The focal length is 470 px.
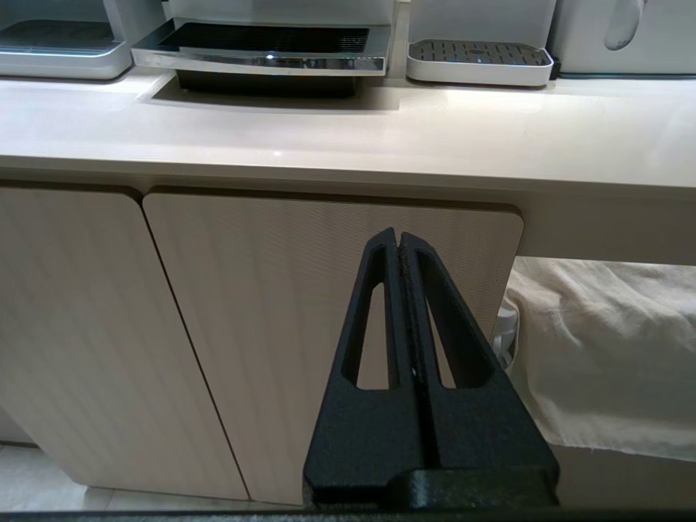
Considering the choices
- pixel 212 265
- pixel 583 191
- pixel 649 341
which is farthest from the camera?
pixel 649 341

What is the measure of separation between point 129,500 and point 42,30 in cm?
99.0

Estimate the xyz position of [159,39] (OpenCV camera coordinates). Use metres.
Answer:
(-0.232, -0.274, 0.588)

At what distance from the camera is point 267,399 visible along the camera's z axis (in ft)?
2.49

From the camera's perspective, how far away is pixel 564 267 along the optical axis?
783mm

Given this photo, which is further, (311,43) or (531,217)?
(311,43)

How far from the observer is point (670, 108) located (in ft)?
1.89

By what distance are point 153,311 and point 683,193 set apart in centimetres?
62.5

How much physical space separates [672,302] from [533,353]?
0.790ft

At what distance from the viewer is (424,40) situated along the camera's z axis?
0.67 meters

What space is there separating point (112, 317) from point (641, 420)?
85.7 cm

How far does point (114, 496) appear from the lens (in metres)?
1.12

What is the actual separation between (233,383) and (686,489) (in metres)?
0.86

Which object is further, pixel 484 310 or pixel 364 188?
pixel 484 310

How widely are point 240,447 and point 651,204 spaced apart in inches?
30.60

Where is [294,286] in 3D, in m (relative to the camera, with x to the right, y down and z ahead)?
(-0.064, 0.030, 0.573)

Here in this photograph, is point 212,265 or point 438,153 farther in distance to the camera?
point 212,265

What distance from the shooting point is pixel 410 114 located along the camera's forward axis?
0.56 metres

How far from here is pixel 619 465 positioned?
0.82 meters

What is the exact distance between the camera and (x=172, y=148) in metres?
0.50

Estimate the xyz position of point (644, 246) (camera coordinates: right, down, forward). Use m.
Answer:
(0.318, -0.015, 0.496)

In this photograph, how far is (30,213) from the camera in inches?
21.10

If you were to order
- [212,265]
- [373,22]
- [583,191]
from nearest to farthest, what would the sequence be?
[583,191] < [212,265] < [373,22]
